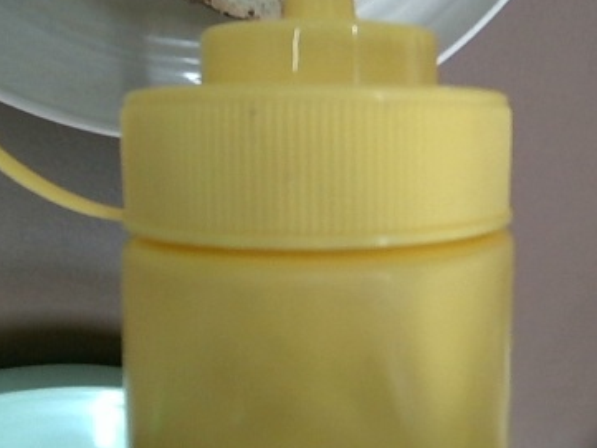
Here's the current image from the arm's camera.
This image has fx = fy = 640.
Quick one: depth of the point at (x=526, y=357), in centimetres? -> Around 41.3 cm.
For the point at (x=399, y=298) and the point at (x=516, y=280), which is farther from the camera? -> The point at (x=516, y=280).
I need to know if the point at (x=336, y=212) is closer than 10 cm to the camera. (Y/N) -> Y.
I'm checking: the point at (x=5, y=48) further than 30 cm from the camera? (Y/N) -> N.
